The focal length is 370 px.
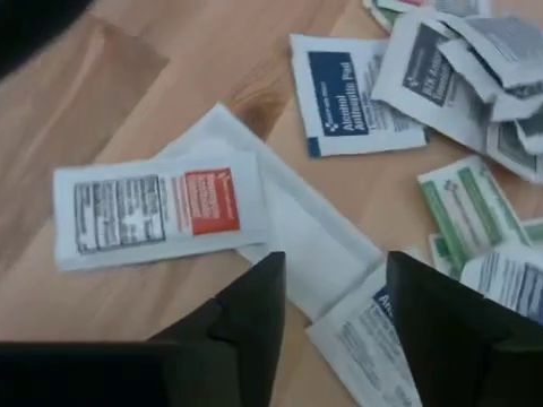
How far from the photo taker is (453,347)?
6.6 centimetres

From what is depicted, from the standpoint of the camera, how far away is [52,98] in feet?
0.406

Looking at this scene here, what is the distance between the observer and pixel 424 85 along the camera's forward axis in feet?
0.474

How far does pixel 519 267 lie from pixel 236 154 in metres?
0.116

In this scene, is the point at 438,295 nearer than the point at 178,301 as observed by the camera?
Yes

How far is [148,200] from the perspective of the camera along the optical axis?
12.0cm

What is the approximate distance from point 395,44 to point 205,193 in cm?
10.0

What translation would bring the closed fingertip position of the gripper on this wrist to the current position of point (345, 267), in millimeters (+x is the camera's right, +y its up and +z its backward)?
(5, -2, -17)

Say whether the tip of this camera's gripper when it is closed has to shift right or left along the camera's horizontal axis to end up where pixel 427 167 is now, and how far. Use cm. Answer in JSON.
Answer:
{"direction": "right", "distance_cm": 4.1}

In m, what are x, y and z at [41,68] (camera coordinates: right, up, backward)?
(-0.074, 0.044, -0.126)

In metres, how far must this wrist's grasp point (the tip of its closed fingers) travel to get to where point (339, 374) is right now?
0.036

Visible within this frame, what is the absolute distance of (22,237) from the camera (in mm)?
112

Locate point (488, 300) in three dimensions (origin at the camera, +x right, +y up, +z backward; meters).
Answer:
(0.044, -0.020, -0.070)

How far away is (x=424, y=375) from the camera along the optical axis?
0.078m

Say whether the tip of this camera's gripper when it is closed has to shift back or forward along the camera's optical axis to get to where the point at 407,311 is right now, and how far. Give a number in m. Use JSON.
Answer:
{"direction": "back", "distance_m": 0.021}

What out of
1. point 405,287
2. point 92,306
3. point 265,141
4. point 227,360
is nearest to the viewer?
point 227,360

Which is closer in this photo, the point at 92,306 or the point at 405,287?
the point at 405,287

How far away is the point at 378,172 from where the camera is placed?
137mm

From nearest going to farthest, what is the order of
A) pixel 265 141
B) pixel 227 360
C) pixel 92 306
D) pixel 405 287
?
pixel 227 360 → pixel 405 287 → pixel 92 306 → pixel 265 141

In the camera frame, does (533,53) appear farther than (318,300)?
Yes

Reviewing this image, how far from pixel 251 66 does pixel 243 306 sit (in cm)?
9.9

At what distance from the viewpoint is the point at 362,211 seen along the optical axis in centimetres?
13.1

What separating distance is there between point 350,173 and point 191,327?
0.291ft

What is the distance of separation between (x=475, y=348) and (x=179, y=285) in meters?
0.084

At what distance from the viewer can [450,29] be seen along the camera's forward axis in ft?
0.508

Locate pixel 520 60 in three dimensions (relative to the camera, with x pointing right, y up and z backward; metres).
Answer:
(0.102, 0.059, -0.140)

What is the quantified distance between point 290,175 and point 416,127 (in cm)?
5.7
